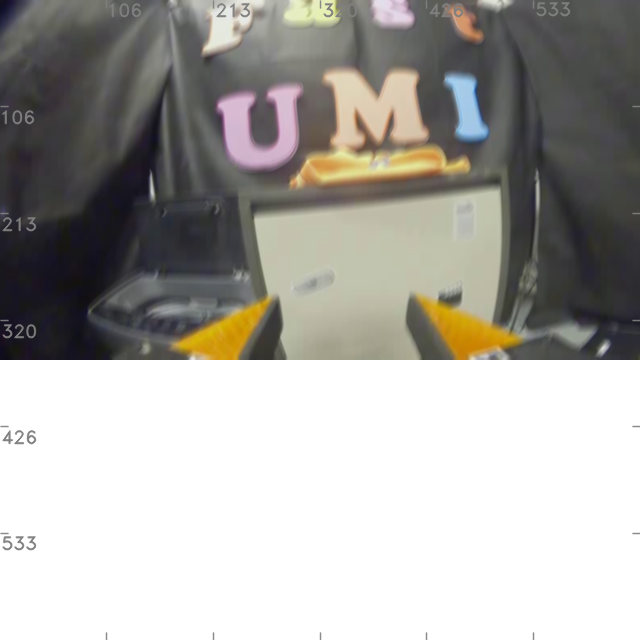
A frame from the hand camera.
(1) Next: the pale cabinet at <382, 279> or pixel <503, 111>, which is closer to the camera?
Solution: the pale cabinet at <382, 279>
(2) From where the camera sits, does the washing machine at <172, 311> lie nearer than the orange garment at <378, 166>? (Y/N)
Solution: N
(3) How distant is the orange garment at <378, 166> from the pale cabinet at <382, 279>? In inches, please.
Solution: around 6.7 in
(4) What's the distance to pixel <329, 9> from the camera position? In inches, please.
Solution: around 33.2 in
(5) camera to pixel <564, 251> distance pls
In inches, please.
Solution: around 29.0 in
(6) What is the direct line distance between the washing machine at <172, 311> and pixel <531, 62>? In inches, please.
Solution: around 65.1 in
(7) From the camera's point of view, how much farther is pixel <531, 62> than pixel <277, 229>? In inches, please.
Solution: around 18.7 in
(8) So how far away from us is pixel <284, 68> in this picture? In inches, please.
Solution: around 32.8 in
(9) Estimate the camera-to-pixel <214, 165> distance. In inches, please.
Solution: around 33.3 in
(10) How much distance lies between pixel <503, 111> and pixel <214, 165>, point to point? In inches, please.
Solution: around 42.9 in
